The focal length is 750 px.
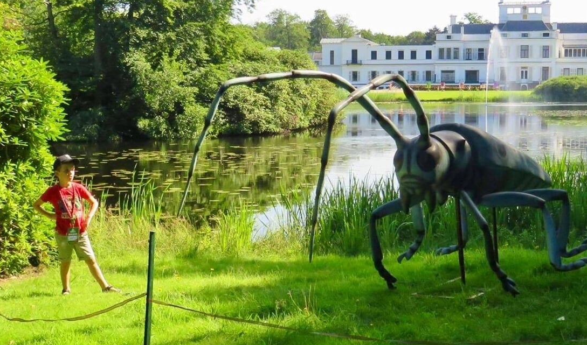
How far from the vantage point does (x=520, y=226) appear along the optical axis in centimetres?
1154

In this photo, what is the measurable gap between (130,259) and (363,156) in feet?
54.2

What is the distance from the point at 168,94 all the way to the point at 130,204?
17.5 metres

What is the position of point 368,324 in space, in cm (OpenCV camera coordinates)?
(63, 126, 618)

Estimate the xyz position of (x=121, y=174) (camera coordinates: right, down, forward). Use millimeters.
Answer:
(-5009, 51, 22549)

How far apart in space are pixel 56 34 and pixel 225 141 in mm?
12108

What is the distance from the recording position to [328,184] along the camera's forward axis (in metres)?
16.0

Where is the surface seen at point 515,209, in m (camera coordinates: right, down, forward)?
(3.56, 0.59, 11.78)

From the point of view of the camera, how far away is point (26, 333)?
607 centimetres

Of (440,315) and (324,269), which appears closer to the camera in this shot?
(440,315)

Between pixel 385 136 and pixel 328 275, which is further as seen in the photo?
pixel 385 136

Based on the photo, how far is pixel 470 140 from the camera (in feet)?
21.1

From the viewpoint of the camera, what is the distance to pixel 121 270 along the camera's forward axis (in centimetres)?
927

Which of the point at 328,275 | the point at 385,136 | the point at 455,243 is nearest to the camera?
the point at 328,275

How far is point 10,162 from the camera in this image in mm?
8891

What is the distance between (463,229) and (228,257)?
3250mm

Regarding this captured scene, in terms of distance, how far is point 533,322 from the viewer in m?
6.09

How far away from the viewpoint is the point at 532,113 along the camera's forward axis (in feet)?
150

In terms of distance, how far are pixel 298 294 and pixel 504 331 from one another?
6.84ft

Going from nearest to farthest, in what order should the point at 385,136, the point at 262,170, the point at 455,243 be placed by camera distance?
1. the point at 455,243
2. the point at 262,170
3. the point at 385,136

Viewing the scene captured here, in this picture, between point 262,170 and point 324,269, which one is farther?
point 262,170

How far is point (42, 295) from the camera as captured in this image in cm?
768

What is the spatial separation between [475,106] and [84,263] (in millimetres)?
48253
